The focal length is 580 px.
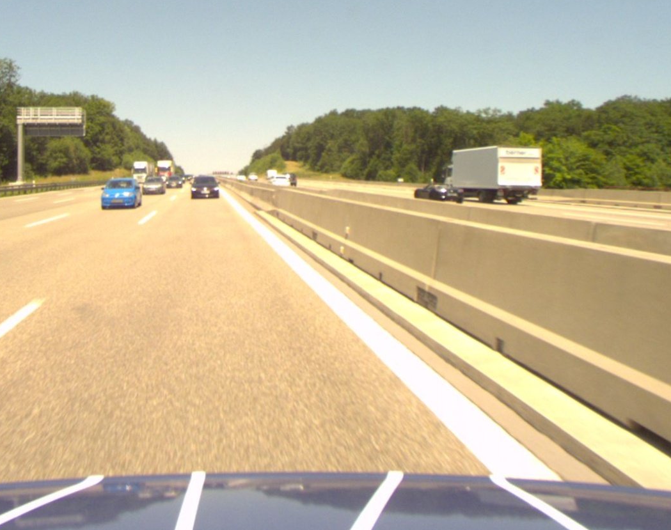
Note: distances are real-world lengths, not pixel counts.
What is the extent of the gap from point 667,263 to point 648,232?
15.7 metres

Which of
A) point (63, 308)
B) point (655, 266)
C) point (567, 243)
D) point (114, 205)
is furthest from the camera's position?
point (114, 205)

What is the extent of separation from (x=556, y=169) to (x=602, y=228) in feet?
48.3

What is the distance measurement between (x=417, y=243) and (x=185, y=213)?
17.8 meters

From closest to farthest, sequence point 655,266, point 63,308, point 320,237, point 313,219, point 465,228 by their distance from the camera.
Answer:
1. point 655,266
2. point 63,308
3. point 465,228
4. point 320,237
5. point 313,219

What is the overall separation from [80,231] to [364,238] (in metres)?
10.9

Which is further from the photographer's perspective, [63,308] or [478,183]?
[478,183]

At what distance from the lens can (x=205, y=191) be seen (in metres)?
34.8

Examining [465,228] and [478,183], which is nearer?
[465,228]

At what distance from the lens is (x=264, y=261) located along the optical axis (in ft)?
35.9

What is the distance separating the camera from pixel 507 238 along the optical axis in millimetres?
8901

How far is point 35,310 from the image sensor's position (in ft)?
22.3

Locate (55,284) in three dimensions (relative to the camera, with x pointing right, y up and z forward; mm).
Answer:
(-4295, -355, 8304)

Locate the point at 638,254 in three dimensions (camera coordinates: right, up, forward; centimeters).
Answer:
(280, 16, 656)

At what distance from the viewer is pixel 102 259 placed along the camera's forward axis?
1088 centimetres

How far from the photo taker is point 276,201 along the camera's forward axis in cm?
1903

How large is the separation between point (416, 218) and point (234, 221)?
810 centimetres

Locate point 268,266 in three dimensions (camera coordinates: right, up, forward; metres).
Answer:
(-1.29, -0.02, 10.44)

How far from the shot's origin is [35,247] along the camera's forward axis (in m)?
12.7

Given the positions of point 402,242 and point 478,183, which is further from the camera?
point 478,183

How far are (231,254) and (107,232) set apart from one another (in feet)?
20.6

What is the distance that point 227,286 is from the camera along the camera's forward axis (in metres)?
8.50

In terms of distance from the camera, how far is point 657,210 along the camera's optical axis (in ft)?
112
